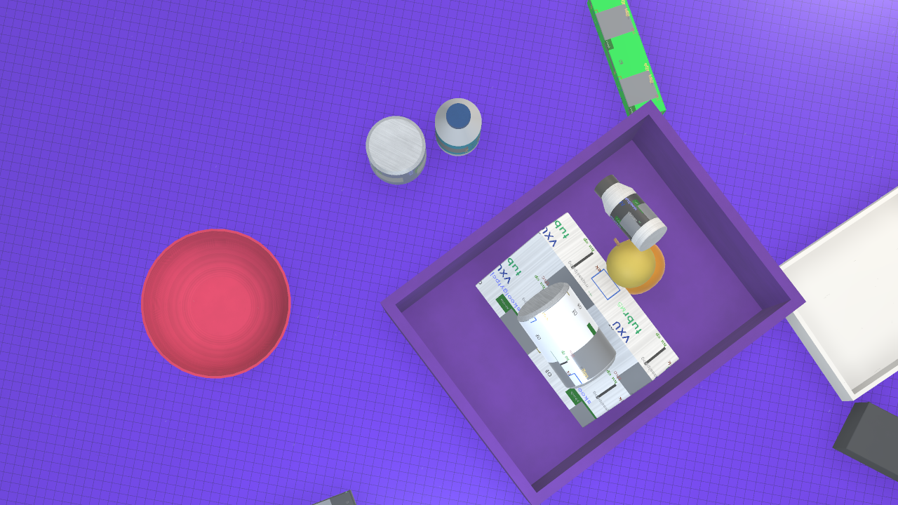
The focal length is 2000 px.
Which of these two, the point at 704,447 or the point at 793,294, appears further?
the point at 704,447

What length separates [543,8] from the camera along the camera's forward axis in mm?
2602

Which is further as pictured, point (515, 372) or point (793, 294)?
point (515, 372)

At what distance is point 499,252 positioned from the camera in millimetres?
2572

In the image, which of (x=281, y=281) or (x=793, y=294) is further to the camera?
(x=281, y=281)

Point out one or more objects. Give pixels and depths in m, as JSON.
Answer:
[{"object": "bottle", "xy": [457, 127], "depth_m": 2.429}]

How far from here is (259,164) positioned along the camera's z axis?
2585 millimetres

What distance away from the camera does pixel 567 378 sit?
7.818 ft

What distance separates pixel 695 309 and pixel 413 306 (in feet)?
1.19

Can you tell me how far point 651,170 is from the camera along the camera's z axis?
2.58 m

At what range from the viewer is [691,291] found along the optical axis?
256.8 centimetres

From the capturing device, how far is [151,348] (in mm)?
2565

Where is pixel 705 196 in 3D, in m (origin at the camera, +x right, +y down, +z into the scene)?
(0.306, -0.067, 2.395)

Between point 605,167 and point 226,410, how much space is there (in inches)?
22.70

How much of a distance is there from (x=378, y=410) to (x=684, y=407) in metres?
0.39

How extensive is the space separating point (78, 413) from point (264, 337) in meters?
0.26

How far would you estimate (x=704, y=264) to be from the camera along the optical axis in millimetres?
2571

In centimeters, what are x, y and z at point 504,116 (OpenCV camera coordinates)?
(7.2, -17.5, 259.0)
